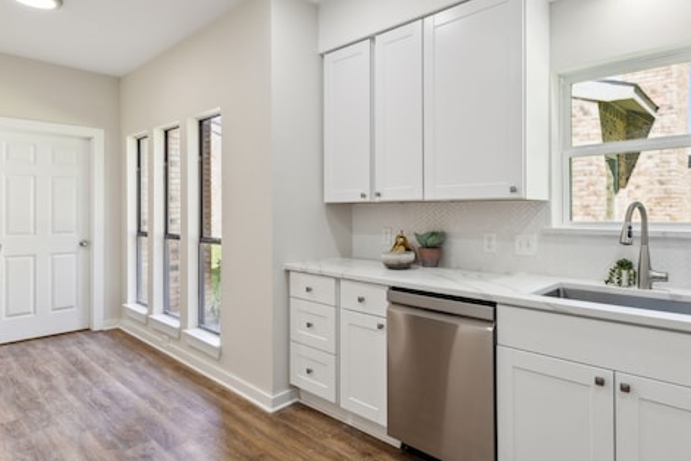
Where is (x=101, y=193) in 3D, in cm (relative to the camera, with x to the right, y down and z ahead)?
(-253, -41, 488)

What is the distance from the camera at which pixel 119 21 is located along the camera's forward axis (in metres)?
3.47

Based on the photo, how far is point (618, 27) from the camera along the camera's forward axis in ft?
6.77

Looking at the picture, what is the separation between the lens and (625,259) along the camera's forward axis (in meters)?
2.05

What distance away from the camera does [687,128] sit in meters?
1.96

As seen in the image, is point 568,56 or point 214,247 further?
point 214,247

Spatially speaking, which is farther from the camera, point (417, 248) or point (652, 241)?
point (417, 248)

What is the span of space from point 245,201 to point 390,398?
1607 millimetres

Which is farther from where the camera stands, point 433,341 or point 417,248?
point 417,248

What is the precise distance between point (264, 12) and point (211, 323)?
249 centimetres

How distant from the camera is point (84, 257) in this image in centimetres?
488

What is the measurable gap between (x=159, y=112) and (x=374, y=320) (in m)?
3.02

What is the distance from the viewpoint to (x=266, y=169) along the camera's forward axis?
9.56 ft

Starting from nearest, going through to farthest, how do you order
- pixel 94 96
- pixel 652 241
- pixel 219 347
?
pixel 652 241 → pixel 219 347 → pixel 94 96

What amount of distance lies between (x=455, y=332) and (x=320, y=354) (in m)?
1.04

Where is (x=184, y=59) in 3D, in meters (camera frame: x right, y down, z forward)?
(-1.35, -1.45, 3.81)

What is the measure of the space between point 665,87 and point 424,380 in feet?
6.03

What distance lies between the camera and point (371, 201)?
9.52 ft

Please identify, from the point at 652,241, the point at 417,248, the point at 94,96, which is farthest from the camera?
the point at 94,96

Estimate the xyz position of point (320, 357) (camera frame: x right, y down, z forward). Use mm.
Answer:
(-141, 765, 2771)

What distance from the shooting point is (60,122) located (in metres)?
4.61

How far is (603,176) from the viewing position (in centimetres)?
223

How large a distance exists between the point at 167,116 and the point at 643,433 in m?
4.03
